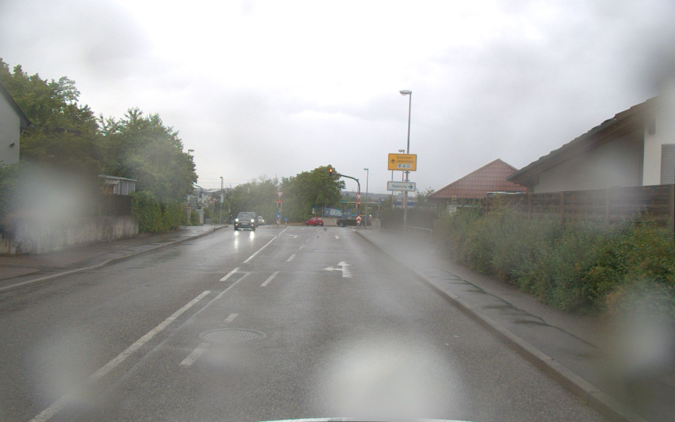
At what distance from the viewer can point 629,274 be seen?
6.56m

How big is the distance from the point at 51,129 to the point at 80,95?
4861 millimetres

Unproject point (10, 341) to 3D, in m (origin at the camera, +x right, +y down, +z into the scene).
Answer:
(-3.74, 1.43, 6.38)

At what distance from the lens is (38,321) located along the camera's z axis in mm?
7467

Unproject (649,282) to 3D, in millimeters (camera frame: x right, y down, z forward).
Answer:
(3355, 783, 6214)

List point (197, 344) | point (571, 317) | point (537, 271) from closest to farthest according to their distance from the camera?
point (197, 344)
point (571, 317)
point (537, 271)

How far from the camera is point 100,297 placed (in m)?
9.57

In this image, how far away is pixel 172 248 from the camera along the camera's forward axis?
874 inches

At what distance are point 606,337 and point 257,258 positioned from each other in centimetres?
1275

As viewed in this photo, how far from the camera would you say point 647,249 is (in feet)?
21.8

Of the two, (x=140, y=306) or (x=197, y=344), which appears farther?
(x=140, y=306)

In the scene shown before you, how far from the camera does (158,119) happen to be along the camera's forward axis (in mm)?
52760

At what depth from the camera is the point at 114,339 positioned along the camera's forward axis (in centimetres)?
655

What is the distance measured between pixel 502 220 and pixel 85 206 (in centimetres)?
1378

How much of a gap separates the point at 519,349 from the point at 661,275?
5.82 feet

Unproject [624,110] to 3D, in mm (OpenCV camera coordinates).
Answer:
(6387, -2101, 12875)

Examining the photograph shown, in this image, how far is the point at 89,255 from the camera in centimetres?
1634

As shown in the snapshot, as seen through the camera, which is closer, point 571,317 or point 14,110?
point 571,317

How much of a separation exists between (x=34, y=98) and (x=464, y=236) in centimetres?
3788

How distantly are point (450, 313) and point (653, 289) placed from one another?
295cm

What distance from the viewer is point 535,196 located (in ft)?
45.1

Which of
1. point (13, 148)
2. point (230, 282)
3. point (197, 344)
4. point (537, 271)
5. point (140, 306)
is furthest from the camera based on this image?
point (13, 148)

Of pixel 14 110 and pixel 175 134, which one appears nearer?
pixel 14 110
